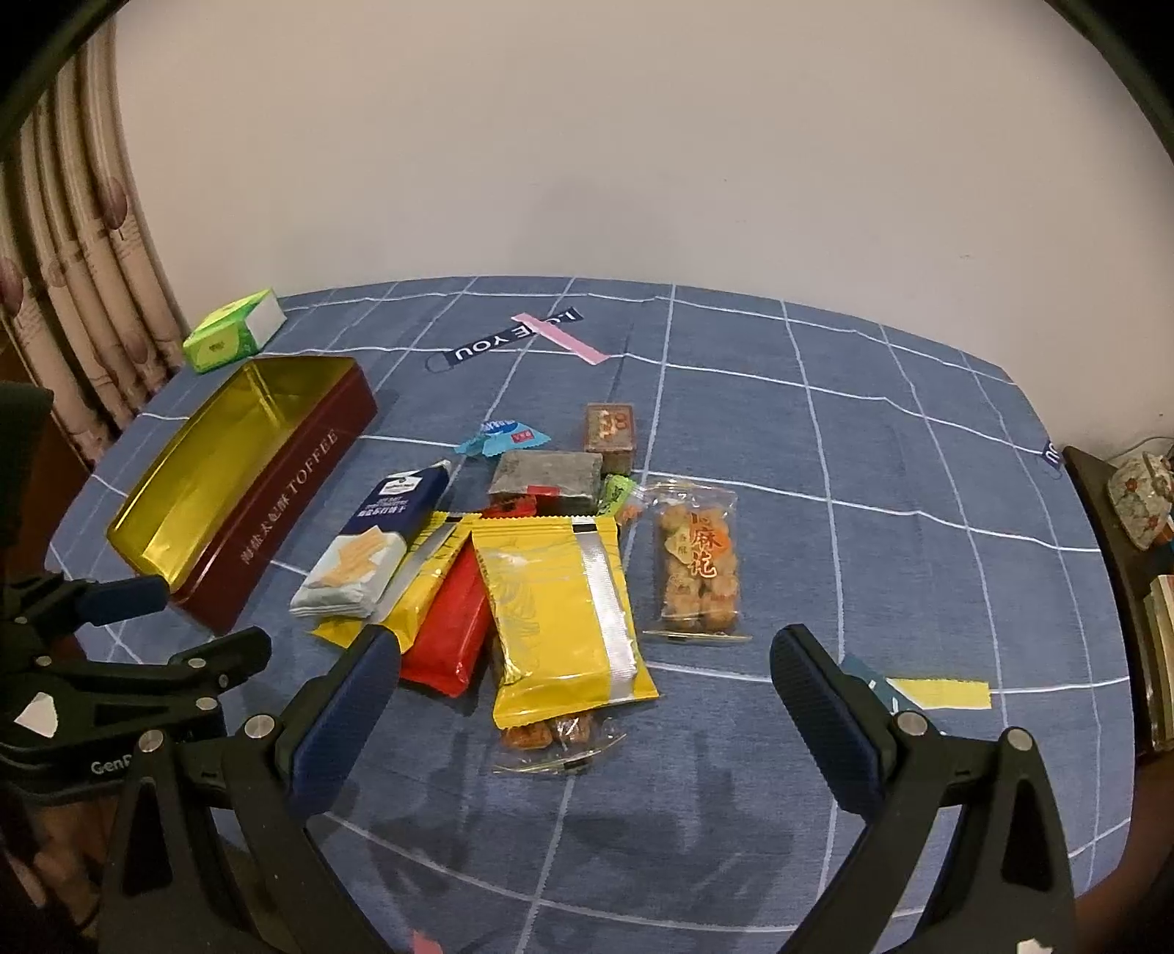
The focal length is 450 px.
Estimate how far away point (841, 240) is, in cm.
37.3
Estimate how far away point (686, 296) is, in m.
0.45
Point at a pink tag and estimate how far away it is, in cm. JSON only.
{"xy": [548, 329], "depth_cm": 41.1}
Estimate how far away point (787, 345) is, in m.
0.39
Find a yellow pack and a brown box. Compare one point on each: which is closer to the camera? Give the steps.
Yellow pack: at (552, 574), depth ≈ 20.1 cm
Brown box: at (609, 435), depth ≈ 28.0 cm
Depths: 20.1 < 28.0
Closer to the camera: yellow pack
